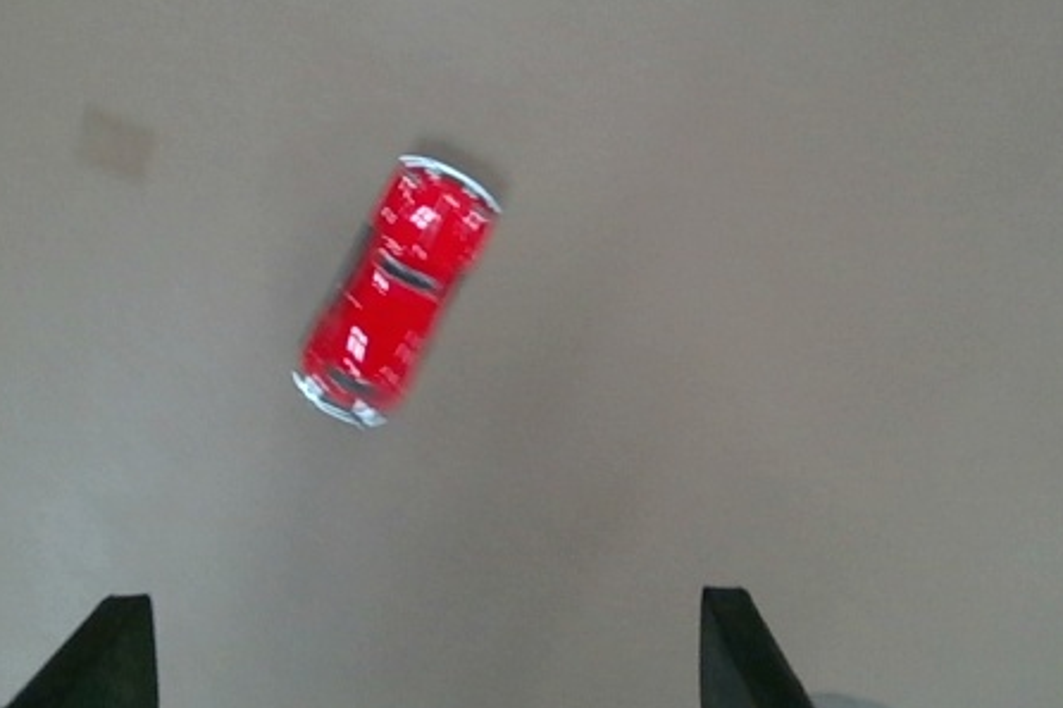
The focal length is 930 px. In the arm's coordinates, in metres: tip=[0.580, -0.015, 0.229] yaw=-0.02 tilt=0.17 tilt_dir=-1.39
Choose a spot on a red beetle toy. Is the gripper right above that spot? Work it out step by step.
Red beetle toy: pixel (432, 215)
Going straight down, the gripper lands at: (445, 277)
Offset right in the image ≈ -0.004 m
Offset up in the image ≈ 0.025 m
Image right, in the arm's axes = (cos(yaw), sin(yaw)) = (cos(-0.02), sin(-0.02)) = (1.000, -0.020)
Image up, in the arm's axes = (-sin(yaw), cos(yaw)) = (0.020, 1.000)
Move = offset right × image right + offset up × image up = -0.004 × (1.000, -0.020) + 0.025 × (0.020, 1.000) = (-0.004, 0.025) m
Goal = tip + move = (0.580, -0.015) + (-0.004, 0.025) = (0.576, 0.010) m
Length of the move = √((-0.004)² + 0.025²) = 0.025 m
Lined up (within 0.02 m)? 0.025 ≥ 0.02, so no
